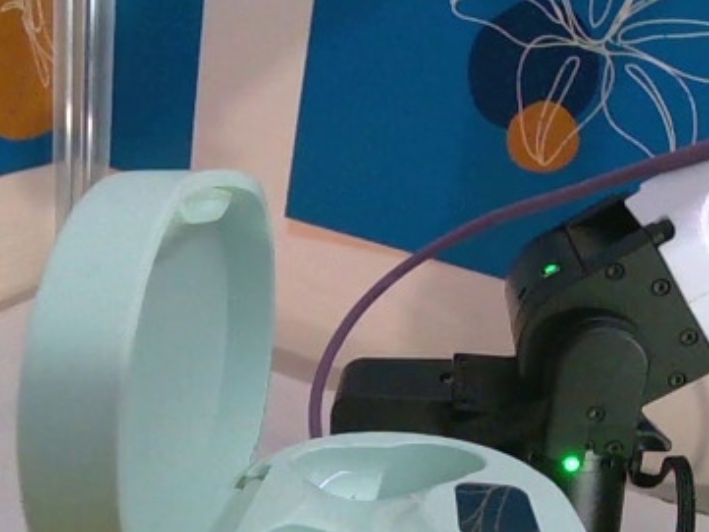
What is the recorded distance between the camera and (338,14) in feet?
2.32

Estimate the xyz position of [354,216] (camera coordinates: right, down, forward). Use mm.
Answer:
(1, -47, 750)

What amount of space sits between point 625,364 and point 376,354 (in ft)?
1.74

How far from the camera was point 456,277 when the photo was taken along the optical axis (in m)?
0.73

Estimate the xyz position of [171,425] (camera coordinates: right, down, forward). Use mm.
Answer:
(-21, 18, 90)

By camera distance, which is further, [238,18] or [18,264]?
[18,264]

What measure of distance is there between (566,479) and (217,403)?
222 mm

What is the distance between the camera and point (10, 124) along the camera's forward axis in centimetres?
75.7

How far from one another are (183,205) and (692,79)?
623 mm

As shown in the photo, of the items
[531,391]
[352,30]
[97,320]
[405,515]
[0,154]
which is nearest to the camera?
[97,320]

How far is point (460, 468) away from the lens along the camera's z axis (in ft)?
0.32

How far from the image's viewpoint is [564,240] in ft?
1.00

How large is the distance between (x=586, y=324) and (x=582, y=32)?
43.7 centimetres

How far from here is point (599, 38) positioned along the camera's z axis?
2.060ft

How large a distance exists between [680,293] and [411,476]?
0.20 metres

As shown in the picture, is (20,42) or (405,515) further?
(20,42)

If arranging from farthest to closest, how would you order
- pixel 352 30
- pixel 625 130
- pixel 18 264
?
pixel 18 264 → pixel 352 30 → pixel 625 130

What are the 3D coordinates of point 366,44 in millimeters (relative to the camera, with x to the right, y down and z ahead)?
(11, -198, 703)

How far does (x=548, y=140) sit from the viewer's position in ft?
2.18

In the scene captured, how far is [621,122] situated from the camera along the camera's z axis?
638 mm

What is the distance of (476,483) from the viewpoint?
0.09 m

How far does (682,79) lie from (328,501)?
61.7 cm

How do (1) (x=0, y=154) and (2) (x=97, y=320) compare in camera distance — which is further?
(1) (x=0, y=154)
